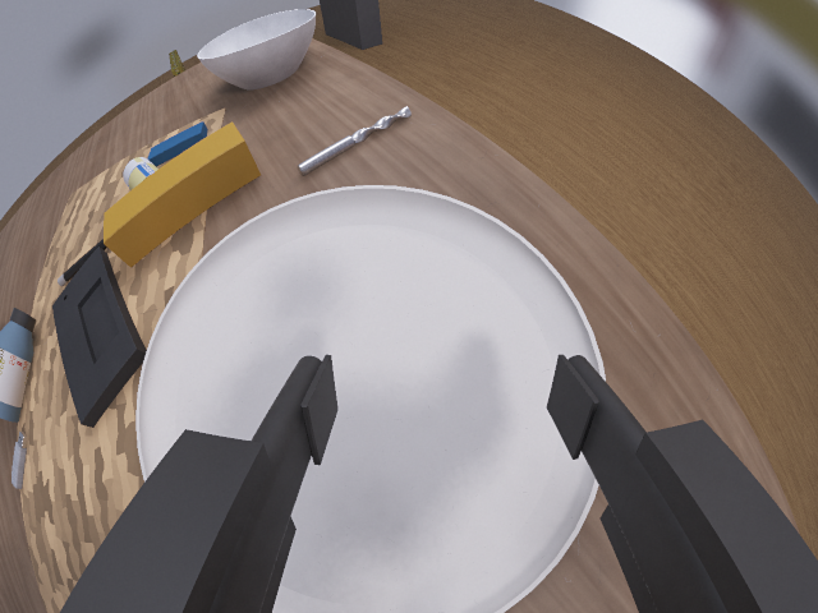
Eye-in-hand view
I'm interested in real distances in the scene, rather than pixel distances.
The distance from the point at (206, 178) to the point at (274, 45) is 17.6cm.
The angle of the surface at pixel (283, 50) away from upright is 22 degrees.
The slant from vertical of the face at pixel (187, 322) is 68 degrees.
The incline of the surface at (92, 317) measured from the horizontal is 0 degrees.
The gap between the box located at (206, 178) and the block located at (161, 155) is 6.9cm.
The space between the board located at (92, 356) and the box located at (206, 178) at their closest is 1.8cm.
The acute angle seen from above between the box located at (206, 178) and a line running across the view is 36 degrees.
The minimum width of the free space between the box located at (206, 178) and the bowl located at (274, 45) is 10.9cm.
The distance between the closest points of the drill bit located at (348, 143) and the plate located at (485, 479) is 4.1cm.
